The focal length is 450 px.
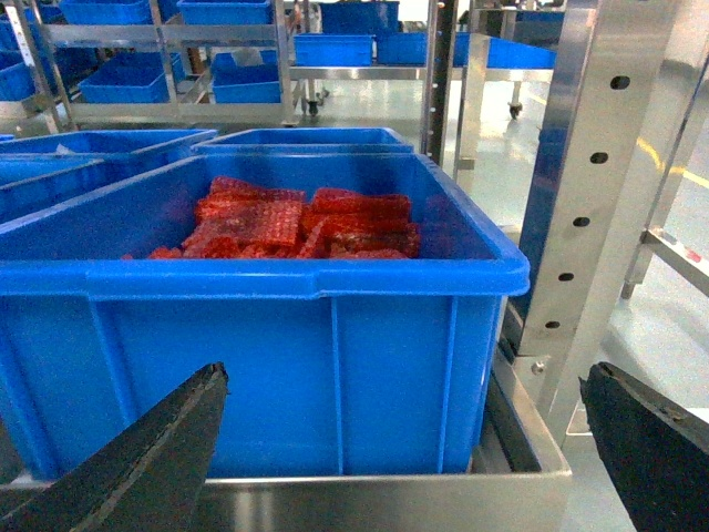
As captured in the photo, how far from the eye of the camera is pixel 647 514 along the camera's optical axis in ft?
0.270

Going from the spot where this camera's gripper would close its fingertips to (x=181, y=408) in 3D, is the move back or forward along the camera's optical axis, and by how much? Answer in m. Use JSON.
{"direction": "back", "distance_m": 0.020}

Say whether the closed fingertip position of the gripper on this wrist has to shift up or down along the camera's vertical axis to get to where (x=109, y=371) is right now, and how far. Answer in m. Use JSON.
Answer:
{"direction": "down", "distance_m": 0.034}

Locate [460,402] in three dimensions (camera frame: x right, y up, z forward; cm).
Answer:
(6.2, -8.0, 28.1)

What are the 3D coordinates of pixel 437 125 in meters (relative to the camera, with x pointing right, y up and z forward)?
(0.157, 0.313, 0.925)

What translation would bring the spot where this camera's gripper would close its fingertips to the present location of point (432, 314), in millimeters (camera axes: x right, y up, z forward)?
(31, 1, 150)

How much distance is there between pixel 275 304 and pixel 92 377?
12.9 cm

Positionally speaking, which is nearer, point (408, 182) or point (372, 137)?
point (408, 182)

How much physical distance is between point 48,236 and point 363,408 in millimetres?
270

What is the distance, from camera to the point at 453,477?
290mm

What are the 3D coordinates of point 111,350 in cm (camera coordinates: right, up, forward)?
(-14.5, -4.3, 25.8)

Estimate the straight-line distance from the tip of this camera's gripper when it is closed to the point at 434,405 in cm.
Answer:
19.1

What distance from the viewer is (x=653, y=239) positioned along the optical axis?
1.031 metres

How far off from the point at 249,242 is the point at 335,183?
21.0cm

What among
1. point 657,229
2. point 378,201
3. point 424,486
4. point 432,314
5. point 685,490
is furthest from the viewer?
point 657,229

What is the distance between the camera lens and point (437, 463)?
0.300 m

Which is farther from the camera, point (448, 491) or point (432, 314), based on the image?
point (448, 491)

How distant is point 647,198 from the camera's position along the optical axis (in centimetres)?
36.6

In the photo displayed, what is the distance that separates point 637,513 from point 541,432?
0.265m

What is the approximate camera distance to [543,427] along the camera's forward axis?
1.097 feet

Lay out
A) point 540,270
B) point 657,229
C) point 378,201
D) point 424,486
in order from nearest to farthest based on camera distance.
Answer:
point 424,486
point 540,270
point 378,201
point 657,229

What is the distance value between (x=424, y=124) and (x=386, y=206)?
0.416 metres

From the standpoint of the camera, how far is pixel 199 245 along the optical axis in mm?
496

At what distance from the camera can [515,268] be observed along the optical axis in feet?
0.792

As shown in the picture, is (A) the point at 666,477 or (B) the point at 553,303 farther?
(B) the point at 553,303

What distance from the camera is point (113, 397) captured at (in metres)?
0.279

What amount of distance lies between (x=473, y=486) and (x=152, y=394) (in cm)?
21.4
